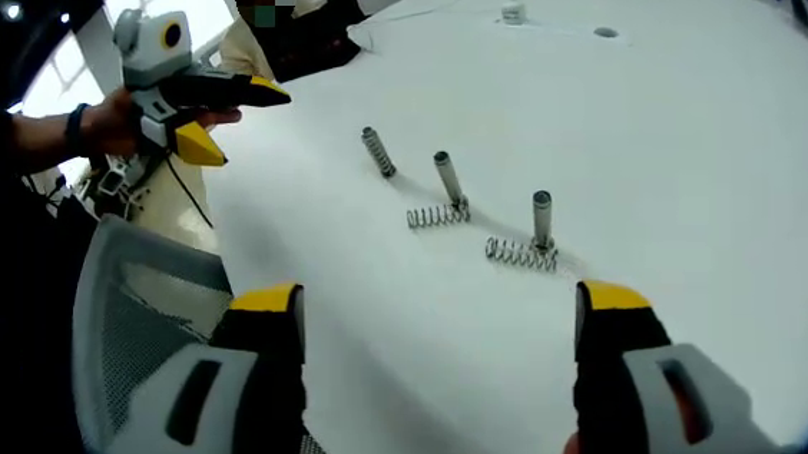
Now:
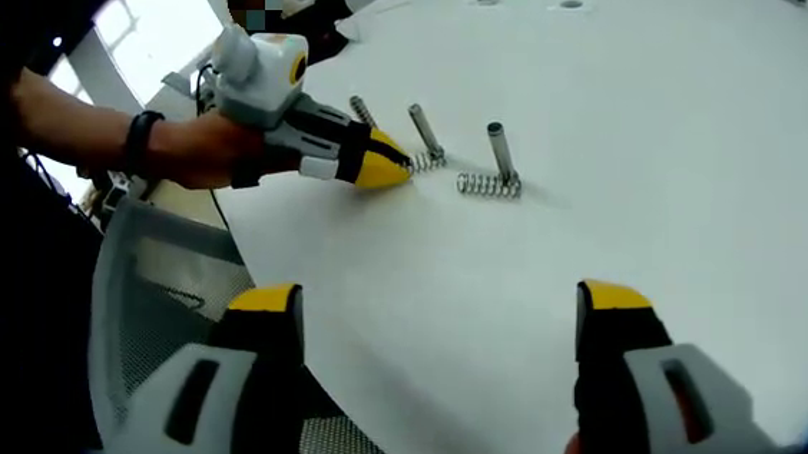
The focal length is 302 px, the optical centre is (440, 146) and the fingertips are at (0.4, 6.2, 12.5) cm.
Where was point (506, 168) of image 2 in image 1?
[544, 237]
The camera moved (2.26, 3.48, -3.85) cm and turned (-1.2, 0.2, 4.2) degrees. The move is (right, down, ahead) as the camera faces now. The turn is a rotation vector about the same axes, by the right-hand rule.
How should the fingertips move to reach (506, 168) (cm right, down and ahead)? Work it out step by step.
Match in image 1: (544, 237)
Lens distortion: too large to triangulate
Depth ≈ 22.9 cm
Right of the camera = (x − centre x) × depth / focal length = (506 − 440) × 22.9 / 302 = 5.0 cm
Down from the camera = (y − centre y) × depth / focal length = (168 − 146) × 22.9 / 302 = 1.7 cm
From the fingertips = (right, down, depth) − fingertips = (5.0, 1.7, 22.9) − (0.4, 6.2, 12.5) = (4.6, -4.5, 10.4) cm
If I closed now, would that point be between the fingertips? no
